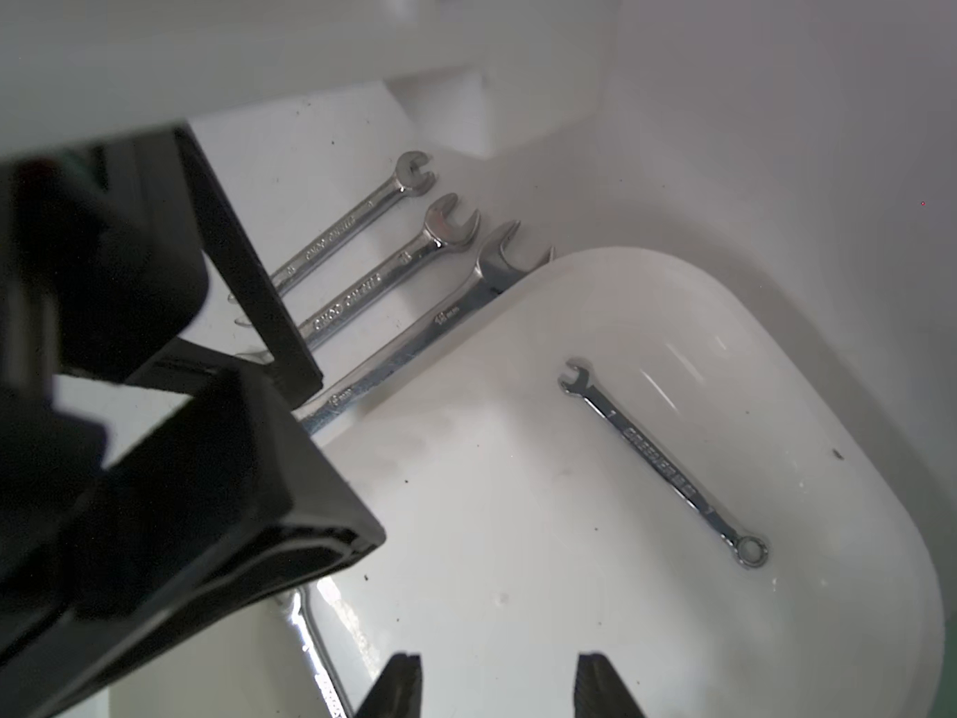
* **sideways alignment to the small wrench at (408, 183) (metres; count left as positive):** 0.039
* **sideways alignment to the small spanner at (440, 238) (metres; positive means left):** 0.022
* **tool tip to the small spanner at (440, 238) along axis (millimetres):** 176
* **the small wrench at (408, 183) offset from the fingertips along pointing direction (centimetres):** 19.4
